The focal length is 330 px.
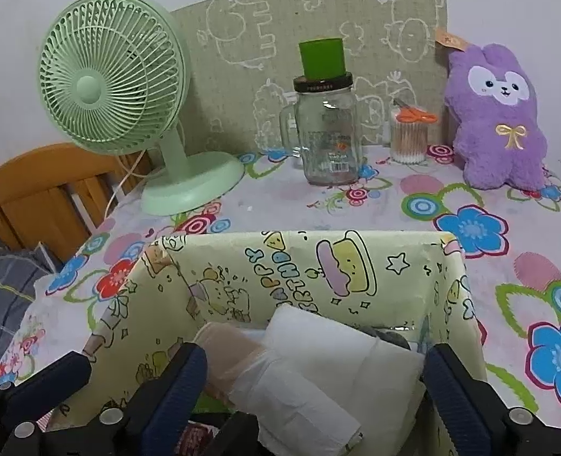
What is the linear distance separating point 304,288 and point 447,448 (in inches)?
5.01

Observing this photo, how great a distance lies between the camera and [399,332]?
20.3 cm

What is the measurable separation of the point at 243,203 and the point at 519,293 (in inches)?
13.42

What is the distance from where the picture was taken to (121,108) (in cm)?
33.4

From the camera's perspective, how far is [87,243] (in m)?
0.45

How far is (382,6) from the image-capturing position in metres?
0.39

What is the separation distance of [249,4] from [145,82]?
23.7cm

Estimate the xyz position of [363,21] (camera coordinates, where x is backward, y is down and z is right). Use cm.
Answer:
(-41.4, -31.0, 11.2)

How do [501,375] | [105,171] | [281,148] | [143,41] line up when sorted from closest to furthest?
[501,375] → [143,41] → [281,148] → [105,171]

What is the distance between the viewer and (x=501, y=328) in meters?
0.21

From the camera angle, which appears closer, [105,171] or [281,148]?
[281,148]

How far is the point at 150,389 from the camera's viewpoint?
0.273 ft

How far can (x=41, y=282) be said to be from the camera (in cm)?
60.1

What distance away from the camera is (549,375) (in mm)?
163

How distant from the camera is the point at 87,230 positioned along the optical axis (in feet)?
2.65

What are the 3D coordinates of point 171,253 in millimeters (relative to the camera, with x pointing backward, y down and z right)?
(-220, 16, -75)

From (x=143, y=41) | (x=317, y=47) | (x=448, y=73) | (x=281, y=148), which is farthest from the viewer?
(x=281, y=148)

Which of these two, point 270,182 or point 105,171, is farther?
point 105,171

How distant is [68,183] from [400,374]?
2.742 feet

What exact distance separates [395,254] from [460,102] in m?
0.31

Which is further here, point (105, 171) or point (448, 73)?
point (105, 171)

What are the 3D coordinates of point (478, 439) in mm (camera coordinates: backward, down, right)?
(-60, 52, 49)

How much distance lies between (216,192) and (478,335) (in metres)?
0.40
